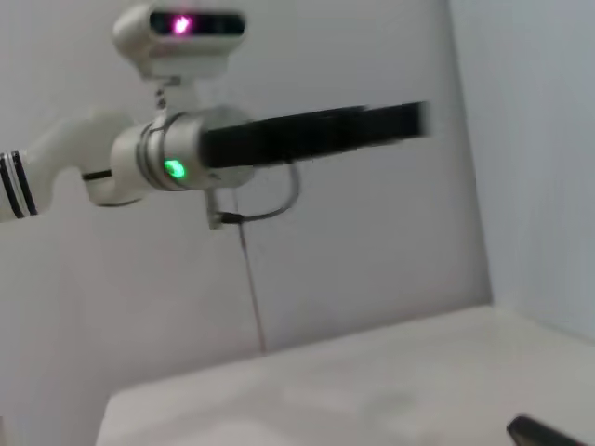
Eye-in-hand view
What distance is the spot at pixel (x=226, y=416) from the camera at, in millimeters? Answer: 700 mm
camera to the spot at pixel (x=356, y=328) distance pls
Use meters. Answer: 0.927 m
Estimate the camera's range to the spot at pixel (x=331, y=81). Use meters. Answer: 0.863 m
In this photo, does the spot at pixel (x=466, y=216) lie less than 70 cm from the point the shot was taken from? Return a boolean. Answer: False
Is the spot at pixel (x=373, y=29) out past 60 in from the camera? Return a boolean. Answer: False
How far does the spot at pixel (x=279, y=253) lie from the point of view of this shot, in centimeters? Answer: 87.7 cm
